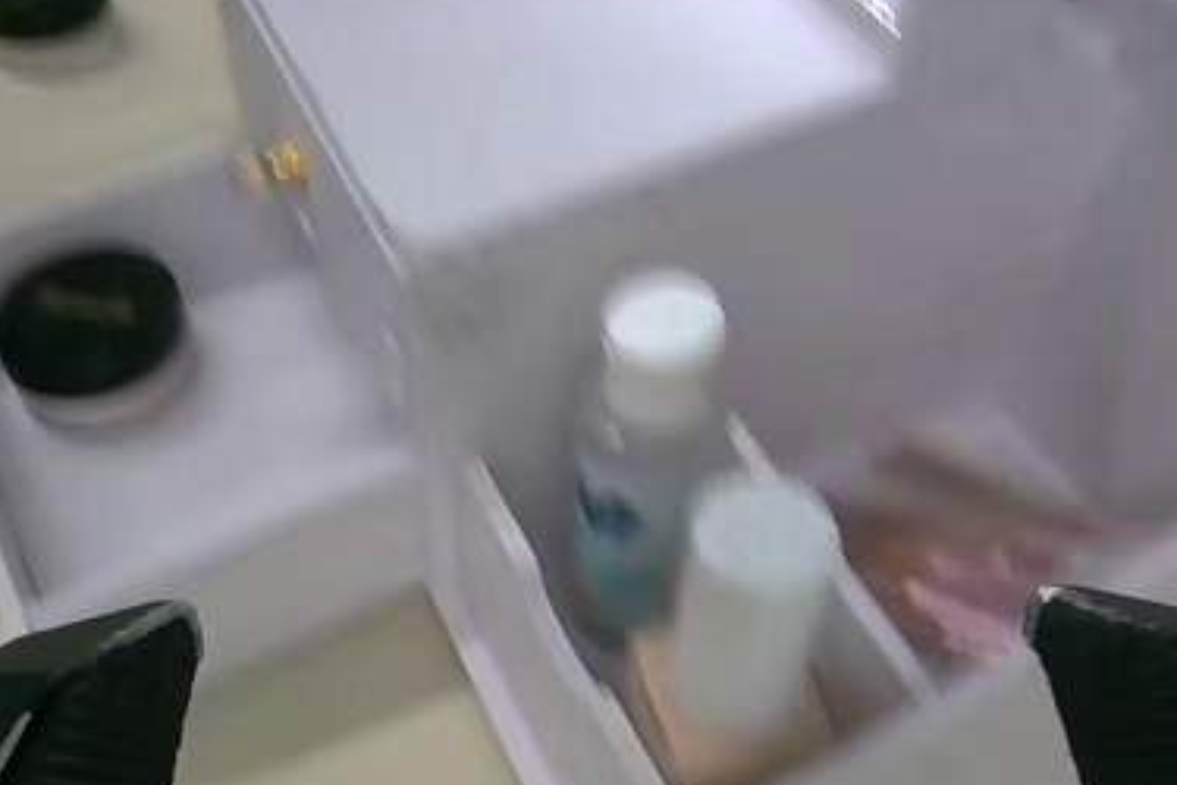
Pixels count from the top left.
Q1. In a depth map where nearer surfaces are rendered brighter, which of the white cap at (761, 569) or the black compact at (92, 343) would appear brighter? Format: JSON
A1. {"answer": "the white cap"}

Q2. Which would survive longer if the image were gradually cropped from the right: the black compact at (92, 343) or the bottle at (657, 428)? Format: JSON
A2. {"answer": "the black compact"}

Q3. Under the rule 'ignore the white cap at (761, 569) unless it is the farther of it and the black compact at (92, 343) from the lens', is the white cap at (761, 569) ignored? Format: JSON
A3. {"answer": "yes"}

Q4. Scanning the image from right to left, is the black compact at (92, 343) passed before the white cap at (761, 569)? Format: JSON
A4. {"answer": "no"}

